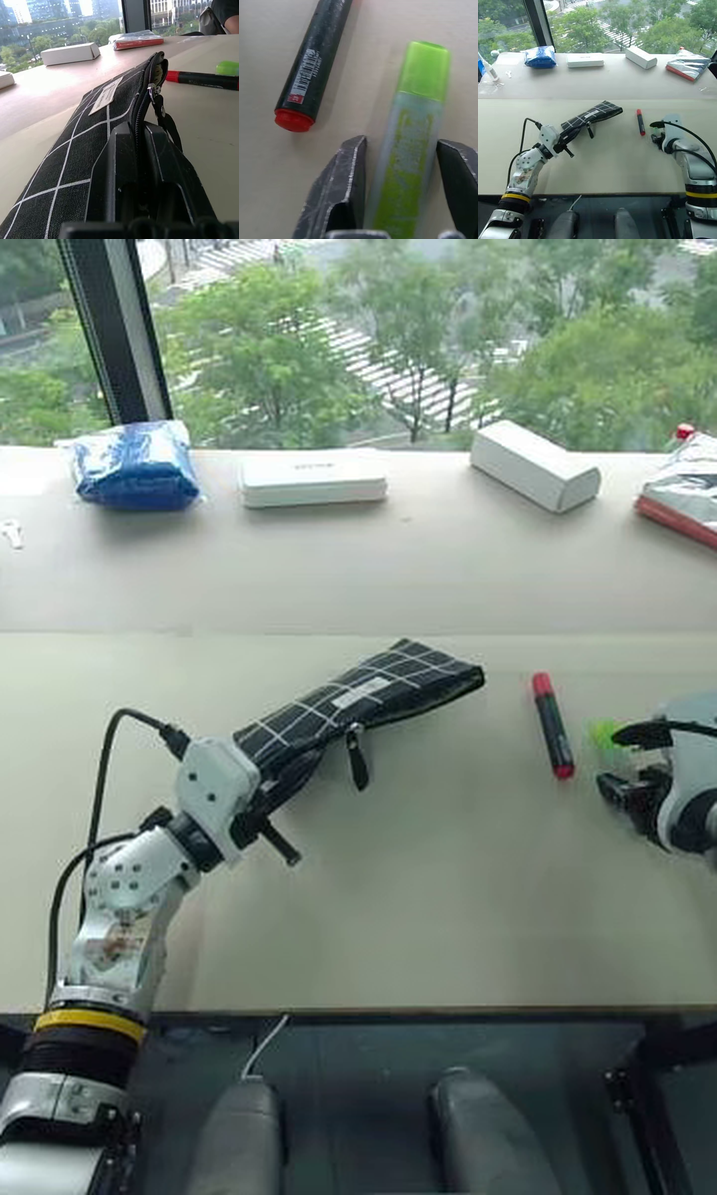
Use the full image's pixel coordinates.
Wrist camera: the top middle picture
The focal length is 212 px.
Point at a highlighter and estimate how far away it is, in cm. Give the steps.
Position in the image: (412, 147)
Endpoints: (384, 138), (435, 151)
Size in the image = sqrt((435 - 384)^2 + (151 - 138)^2) = 53 px
Actual size: about 2.2 cm
Distance = focal length * actual size / size in the image = 212 * 2.2 / 53 = 8.8 cm
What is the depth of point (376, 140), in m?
0.098
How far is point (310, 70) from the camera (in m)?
0.096
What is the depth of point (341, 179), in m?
0.064
